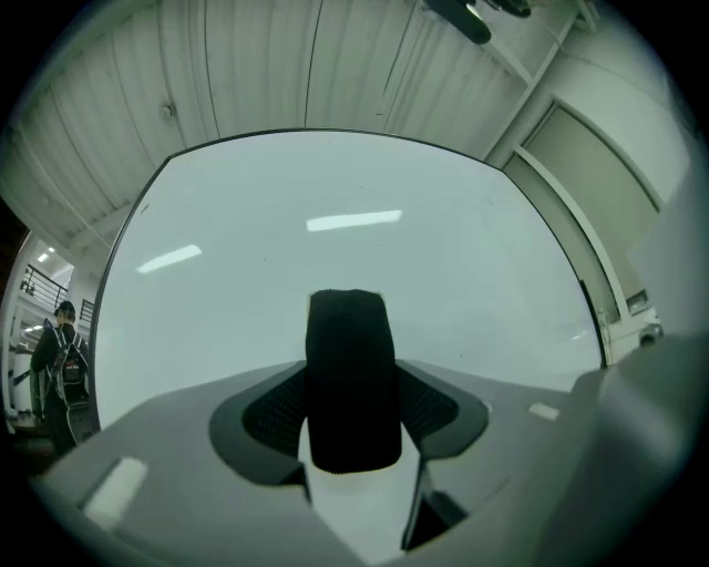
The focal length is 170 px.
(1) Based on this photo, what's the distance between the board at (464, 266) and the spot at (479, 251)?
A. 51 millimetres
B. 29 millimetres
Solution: A
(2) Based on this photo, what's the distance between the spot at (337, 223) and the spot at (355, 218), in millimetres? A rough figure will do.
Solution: 21 millimetres
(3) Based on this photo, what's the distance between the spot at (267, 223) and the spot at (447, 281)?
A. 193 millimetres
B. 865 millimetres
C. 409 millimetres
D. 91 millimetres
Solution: A
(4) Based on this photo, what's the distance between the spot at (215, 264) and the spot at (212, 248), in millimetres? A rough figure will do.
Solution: 19 millimetres
